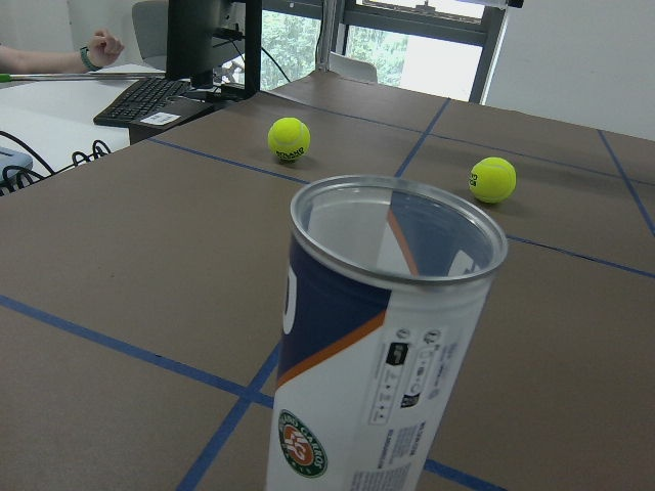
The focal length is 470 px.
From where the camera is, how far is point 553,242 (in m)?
0.65

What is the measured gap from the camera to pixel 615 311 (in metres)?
0.53

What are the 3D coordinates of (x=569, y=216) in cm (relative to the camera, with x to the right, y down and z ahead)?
(37.5, -4.8, 73.5)

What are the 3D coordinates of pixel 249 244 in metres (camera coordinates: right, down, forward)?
(-0.090, -0.003, 0.545)

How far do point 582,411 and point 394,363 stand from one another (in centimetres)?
31.5

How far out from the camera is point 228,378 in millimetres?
372

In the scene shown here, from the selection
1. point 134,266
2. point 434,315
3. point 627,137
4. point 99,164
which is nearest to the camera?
point 434,315

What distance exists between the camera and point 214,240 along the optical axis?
0.54 meters

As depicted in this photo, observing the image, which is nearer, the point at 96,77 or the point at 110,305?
the point at 110,305

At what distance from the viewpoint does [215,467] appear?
1.008ft

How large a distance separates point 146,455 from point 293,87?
1053 mm

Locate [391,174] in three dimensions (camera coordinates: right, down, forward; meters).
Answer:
(0.106, -0.122, 0.788)

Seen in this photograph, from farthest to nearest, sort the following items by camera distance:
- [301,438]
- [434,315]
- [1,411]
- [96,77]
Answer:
1. [96,77]
2. [1,411]
3. [301,438]
4. [434,315]

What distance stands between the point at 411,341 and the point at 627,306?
0.50m

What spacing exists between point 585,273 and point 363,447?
0.51 m

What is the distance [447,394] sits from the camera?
0.591 ft

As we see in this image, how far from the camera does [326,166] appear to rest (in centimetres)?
78.2

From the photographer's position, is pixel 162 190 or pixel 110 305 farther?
pixel 162 190

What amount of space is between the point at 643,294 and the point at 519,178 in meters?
0.34

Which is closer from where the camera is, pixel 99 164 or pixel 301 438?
pixel 301 438

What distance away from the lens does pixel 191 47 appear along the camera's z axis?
104.2 centimetres

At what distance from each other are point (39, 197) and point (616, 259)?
2.427ft

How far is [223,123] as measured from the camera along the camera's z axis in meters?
0.90
